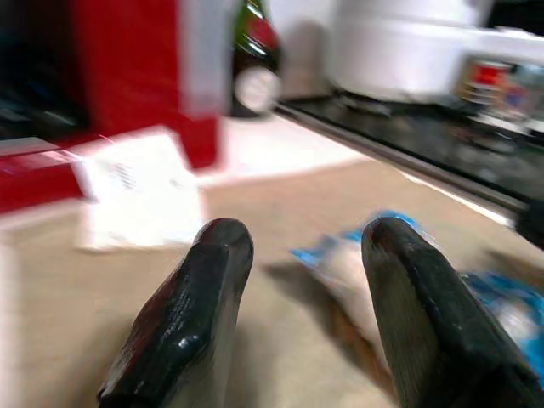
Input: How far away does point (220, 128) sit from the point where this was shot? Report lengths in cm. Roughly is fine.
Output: 32 centimetres
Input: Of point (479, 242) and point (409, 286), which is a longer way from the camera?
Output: point (479, 242)
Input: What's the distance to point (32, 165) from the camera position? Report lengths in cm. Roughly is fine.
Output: 23 centimetres
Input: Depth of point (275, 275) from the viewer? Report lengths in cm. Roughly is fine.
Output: 20 centimetres
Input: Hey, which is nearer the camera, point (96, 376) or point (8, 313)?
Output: point (96, 376)
